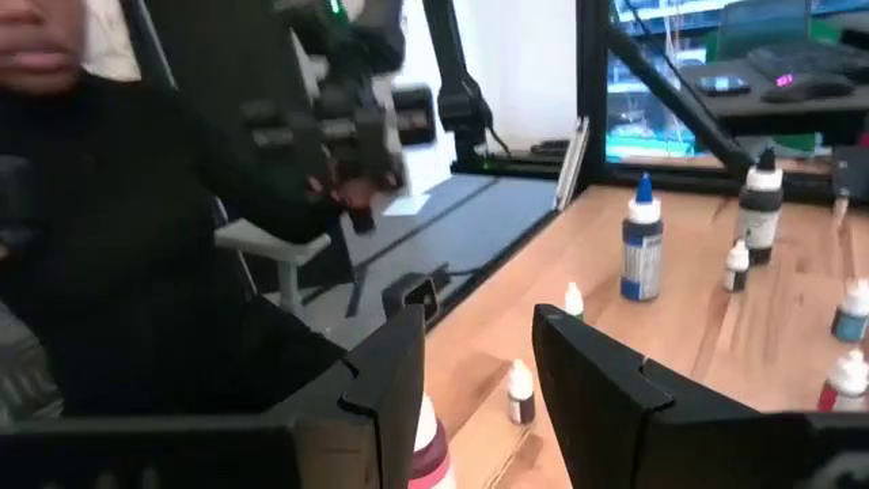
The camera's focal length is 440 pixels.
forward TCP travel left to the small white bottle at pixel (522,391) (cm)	15.4
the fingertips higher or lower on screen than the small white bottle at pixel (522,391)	higher
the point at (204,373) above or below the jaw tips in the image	below
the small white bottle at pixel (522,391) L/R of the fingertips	right
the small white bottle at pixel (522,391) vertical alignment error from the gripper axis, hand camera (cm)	down by 14.5
